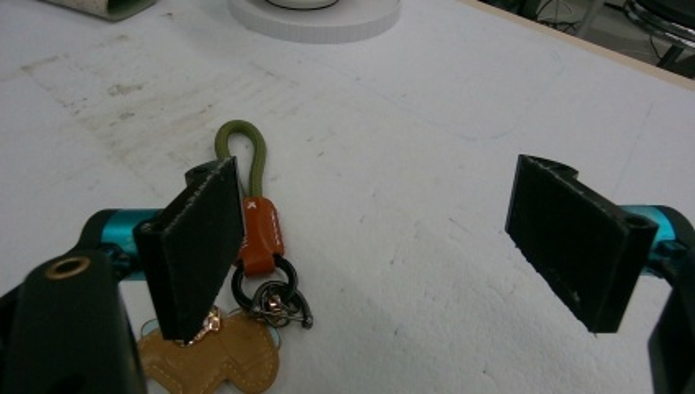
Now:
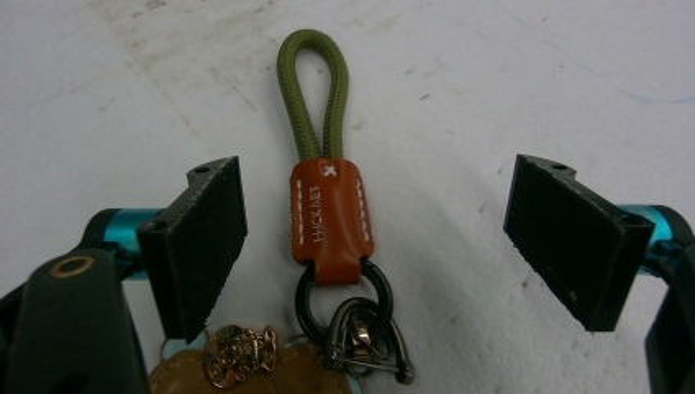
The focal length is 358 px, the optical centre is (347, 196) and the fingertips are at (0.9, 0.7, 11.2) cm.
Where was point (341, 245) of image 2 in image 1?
[260, 248]
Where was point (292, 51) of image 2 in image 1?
[225, 135]
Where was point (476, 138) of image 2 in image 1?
[356, 176]
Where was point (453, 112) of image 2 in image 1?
[340, 161]
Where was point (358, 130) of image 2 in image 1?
[274, 181]
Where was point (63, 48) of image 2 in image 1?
[59, 152]
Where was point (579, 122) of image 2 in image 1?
[427, 157]
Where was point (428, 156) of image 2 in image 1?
[323, 191]
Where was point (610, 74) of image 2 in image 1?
[448, 125]
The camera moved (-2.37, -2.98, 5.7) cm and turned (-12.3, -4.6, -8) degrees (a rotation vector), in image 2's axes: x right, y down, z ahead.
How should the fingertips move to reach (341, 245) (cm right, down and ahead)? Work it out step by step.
Same point in image 1: (260, 248)
Lens distortion: small
Corrected for the turn = (260, 248) rotated by (12.3, 4.6, 8) degrees = (289, 160)
Shift in y = 160 - 245 = -85 px
Pixels from centre = 160 - 196 = -36 px
Depth = (focal length · move down - pixels from centre · move ahead) / shift = (358 · (-2.98) - (-36) · 5.7) / (-85) = (-1066.84 - (-205.2)) / (-85) = -861.64 / (-85) = 10.1 cm
Right of the camera = (x - centre x) · depth / focal length = (341 - 347) · 10.1 / 358 = -0.2 cm
Down from the camera = (y - centre y) · depth / focal length = (245 - 196) · 10.1 / 358 = 1.4 cm
Offset = (right, down, depth) - fingertips = (-0.2, 1.4, 10.1) - (0.9, 0.7, 11.2) = (-1.1, 0.7, -1.1) cm
Would closing now pinch that exact spot? yes
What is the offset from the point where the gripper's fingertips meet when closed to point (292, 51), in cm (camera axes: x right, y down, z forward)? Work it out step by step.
Same point in image 1: (225, 135)
Lens distortion: small
Corrected for the turn = (225, 135) rotated by (12.3, 4.6, 8) degrees = (265, 39)
Shift in x = 265 - 292 = -27 px
Pixels from centre = 265 - 347 = -82 px
Depth = (focal length · move right - pixels from centre · move ahead) / shift = (358 · (-2.37) - (-82) · 5.7) / (-27) = (-848.46 - (-467.4)) / (-27) = -381.06 / (-27) = 14.1 cm
Right of the camera = (x - centre x) · depth / focal length = (292 - 347) · 14.1 / 358 = -2.2 cm
Down from the camera = (y - centre y) · depth / focal length = (51 - 196) · 14.1 / 358 = -5.7 cm
Offset = (right, down, depth) - fingertips = (-2.2, -5.7, 14.1) - (0.9, 0.7, 11.2) = (-3.1, -6.4, 2.9) cm
Would closing now pinch that exact spot? no
